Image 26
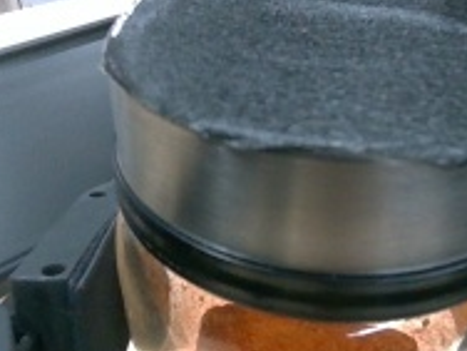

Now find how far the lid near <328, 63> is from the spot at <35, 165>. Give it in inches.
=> ~10.7 inches
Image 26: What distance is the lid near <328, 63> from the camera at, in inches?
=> ~2.5 inches
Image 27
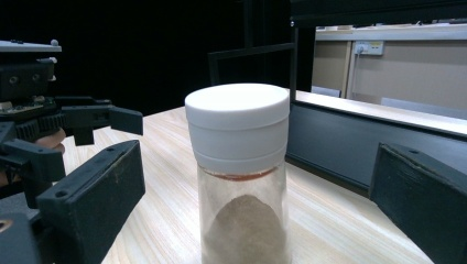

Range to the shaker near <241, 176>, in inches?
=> ~5.0 inches
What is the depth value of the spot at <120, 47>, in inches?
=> ~47.0 inches
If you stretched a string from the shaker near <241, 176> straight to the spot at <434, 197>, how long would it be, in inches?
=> ~3.2 inches
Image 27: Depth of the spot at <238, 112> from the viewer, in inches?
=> ~4.4 inches
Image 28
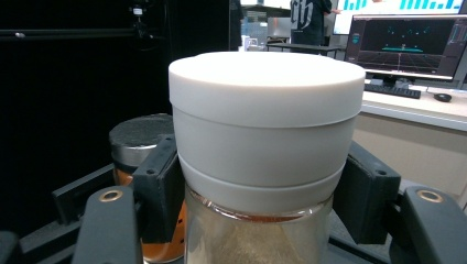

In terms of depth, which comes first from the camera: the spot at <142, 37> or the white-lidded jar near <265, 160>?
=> The white-lidded jar near <265, 160>
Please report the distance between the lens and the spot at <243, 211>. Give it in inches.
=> ~2.5 inches
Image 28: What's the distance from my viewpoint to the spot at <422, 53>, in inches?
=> ~76.9 inches
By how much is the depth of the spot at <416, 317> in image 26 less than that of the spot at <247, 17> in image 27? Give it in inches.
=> 12.7 inches
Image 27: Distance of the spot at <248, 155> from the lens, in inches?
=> ~4.8 inches
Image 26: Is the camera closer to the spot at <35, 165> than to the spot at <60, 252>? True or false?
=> False
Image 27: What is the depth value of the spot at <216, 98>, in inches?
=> ~5.1 inches
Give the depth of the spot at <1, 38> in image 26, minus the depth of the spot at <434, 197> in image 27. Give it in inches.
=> 15.7 inches
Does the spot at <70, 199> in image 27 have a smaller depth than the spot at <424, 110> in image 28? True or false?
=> True
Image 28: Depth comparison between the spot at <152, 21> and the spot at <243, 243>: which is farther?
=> The spot at <152, 21>
